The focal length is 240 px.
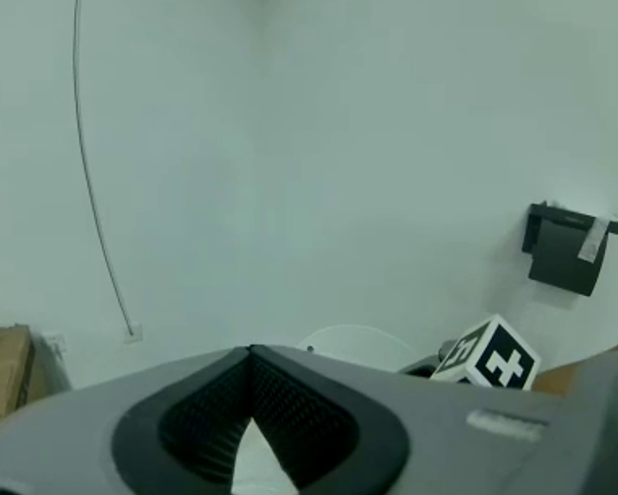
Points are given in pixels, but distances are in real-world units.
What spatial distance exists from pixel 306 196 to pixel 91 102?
876 millimetres

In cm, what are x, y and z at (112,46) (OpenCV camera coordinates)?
(-66.3, -74.6, 52.4)

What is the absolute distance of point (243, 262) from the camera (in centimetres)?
118.9

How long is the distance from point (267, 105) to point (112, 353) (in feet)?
4.403

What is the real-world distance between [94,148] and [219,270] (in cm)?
75.6

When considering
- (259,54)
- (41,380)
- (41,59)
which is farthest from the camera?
(259,54)

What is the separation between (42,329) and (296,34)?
1610 millimetres

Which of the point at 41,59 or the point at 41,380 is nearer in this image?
the point at 41,59

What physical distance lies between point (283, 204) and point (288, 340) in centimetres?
60.2

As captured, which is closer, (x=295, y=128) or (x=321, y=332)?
(x=321, y=332)

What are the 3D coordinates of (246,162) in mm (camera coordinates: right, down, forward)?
(-275, -395, 1059)

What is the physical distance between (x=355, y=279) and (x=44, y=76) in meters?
1.284

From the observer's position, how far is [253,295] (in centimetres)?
123.0

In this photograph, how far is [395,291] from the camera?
0.728 metres

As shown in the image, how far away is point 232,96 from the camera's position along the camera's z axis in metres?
0.922

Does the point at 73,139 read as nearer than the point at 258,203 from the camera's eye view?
Yes

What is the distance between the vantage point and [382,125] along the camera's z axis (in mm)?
683

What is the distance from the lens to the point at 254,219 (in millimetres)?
1154

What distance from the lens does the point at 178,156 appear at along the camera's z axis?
83.1 cm

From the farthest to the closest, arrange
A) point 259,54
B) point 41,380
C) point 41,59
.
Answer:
1. point 259,54
2. point 41,380
3. point 41,59

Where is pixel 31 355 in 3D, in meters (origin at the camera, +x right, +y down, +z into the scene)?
(-0.898, 0.406, 0.457)

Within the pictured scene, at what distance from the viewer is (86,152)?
582 mm

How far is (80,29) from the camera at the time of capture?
1.367 feet
